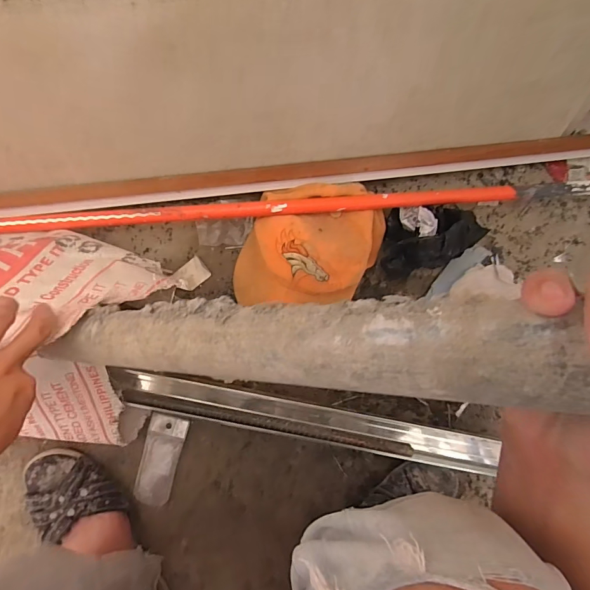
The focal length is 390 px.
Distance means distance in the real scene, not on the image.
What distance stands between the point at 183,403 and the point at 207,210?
26.4 centimetres

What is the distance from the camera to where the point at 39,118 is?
45.2 centimetres

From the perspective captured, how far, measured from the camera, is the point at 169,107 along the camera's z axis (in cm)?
45.9

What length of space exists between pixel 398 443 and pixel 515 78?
49.1 cm

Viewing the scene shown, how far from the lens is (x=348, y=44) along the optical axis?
0.412 m

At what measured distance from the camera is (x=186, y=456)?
56.0 centimetres

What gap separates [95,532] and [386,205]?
0.584 meters

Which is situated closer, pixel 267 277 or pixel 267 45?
pixel 267 45

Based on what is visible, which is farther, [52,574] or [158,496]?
[158,496]

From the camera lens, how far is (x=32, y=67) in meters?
0.402

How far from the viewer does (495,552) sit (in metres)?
0.190

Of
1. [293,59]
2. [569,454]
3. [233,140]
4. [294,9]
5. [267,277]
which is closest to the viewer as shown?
[569,454]

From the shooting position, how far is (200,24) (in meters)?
0.386

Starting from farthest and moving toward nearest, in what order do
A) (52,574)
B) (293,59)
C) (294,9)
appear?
(293,59) > (294,9) > (52,574)

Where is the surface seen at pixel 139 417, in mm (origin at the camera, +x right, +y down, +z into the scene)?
(-217, 172, 548)

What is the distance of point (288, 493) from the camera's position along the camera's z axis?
22.17 inches

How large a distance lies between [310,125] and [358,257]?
7.18 inches

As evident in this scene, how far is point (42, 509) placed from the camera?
0.510 meters

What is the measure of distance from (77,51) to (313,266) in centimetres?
34.7

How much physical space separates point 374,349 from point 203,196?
44.0 cm

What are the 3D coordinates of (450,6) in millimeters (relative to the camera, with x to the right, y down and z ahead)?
(159, -296, 401)

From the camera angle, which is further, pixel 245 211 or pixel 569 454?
pixel 245 211

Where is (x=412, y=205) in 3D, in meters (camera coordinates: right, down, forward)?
(0.167, -0.127, 0.554)
